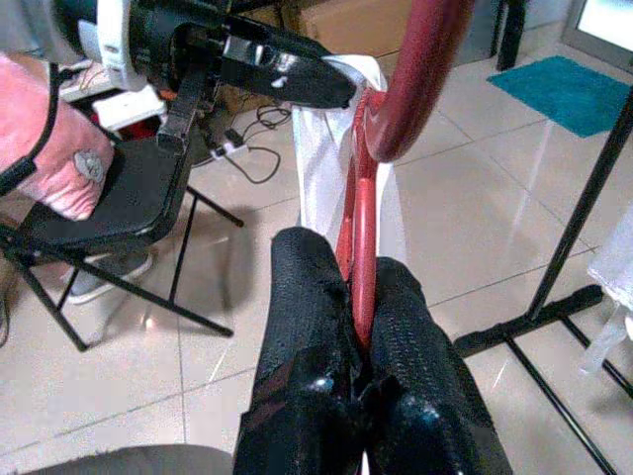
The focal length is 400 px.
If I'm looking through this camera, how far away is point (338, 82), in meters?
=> About 0.177 meters from the camera.
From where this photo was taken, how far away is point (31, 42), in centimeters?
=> Roughly 17.5 centimeters from the viewpoint.
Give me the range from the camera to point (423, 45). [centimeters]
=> I'd estimate 5.2 centimeters.
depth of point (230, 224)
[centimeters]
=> Looks like 135.5 centimeters.
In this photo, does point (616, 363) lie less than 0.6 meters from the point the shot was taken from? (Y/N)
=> N
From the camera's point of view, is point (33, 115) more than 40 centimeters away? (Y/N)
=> Y
